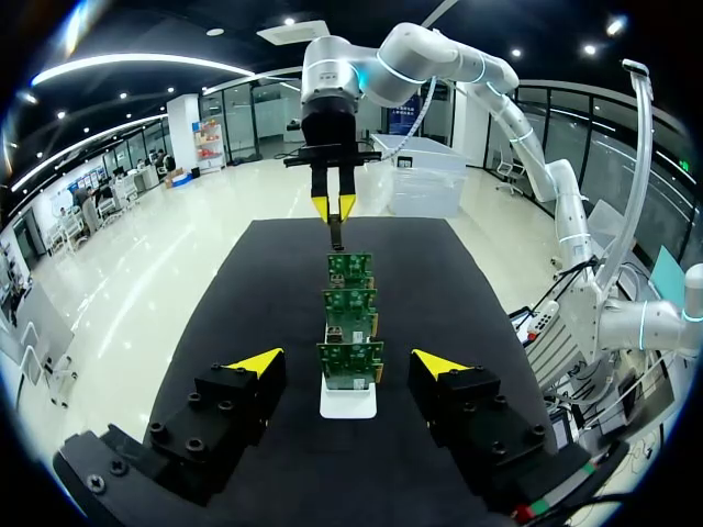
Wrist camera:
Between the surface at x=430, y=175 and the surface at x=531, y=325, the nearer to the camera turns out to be the surface at x=531, y=325.
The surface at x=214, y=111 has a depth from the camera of four hundred twelve centimetres.
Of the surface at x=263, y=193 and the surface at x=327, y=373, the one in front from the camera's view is the surface at x=327, y=373.
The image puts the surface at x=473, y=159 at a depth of four hundred fifty centimetres.
